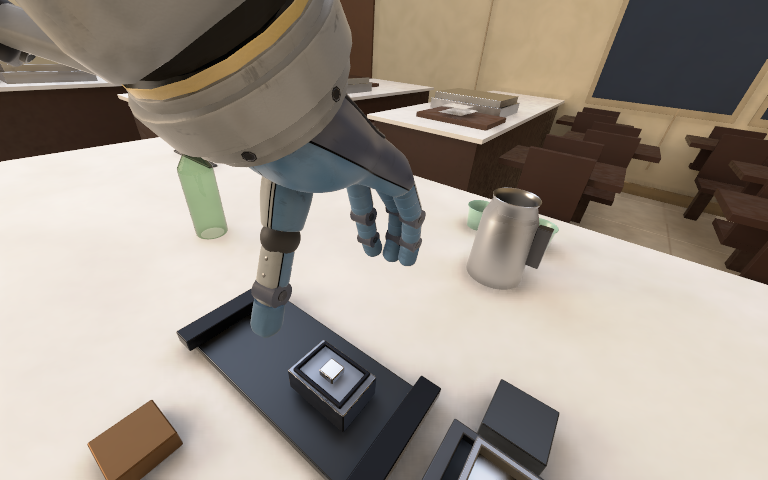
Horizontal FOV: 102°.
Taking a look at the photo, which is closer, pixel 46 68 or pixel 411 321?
pixel 411 321

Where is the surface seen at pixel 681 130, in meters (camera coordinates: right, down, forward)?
(3.106, -1.143, 3.237)

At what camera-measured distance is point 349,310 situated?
0.527 metres

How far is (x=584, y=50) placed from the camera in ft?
11.268

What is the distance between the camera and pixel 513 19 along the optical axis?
12.135 feet

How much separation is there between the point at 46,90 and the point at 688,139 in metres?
5.597

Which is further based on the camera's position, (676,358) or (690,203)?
(690,203)

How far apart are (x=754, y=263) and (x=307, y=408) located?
7.201ft

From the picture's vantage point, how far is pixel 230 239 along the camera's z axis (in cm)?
68.3

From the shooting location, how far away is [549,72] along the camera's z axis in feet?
12.137

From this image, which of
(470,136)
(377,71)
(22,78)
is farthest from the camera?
(377,71)

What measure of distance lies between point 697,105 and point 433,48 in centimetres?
306.1

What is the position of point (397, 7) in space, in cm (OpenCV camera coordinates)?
(19.3, -332.8, 443.8)

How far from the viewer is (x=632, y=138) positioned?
2306mm

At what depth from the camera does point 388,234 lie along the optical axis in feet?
0.742

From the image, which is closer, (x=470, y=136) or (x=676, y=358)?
(x=676, y=358)

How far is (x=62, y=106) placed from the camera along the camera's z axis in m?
2.531

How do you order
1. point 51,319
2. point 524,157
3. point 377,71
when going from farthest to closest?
point 377,71 > point 524,157 > point 51,319

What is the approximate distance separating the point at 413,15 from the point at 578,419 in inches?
205.02

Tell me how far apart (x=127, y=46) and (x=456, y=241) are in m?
0.719

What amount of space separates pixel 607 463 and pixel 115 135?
3.912 meters

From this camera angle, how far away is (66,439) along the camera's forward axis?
0.339m

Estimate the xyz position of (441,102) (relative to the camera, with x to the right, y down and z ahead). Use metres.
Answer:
(0.480, -1.149, 2.590)
